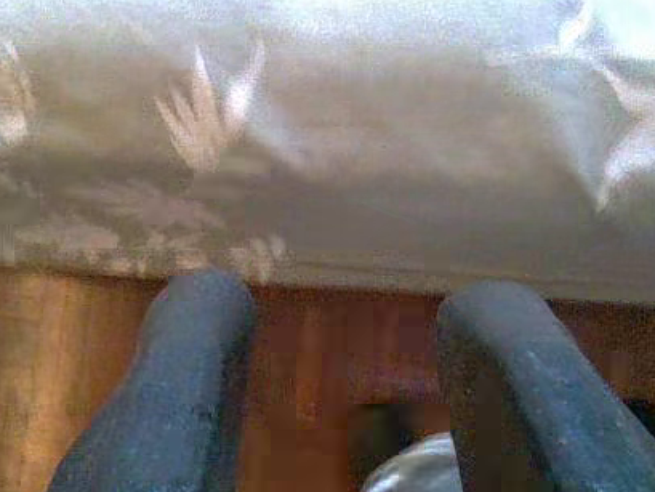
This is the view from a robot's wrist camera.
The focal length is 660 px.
The Euclidean distance from the surface at (559, 80) to the surface at (223, 47) measures 141 millimetres.
The range from the camera to the surface at (562, 204) is 307 millimetres.
The estimated depth of the surface at (215, 327) from the camera is 81 millimetres.
The depth offset of the surface at (249, 244) relative to the surface at (170, 298) is 308 millimetres.
Seen from the camera, the surface at (438, 93) lies at a depth of 275 millimetres.
The z-distance from the camera to the surface at (223, 47) is 273 millimetres.
The z-distance from the camera to the surface at (559, 80) is 272 millimetres.
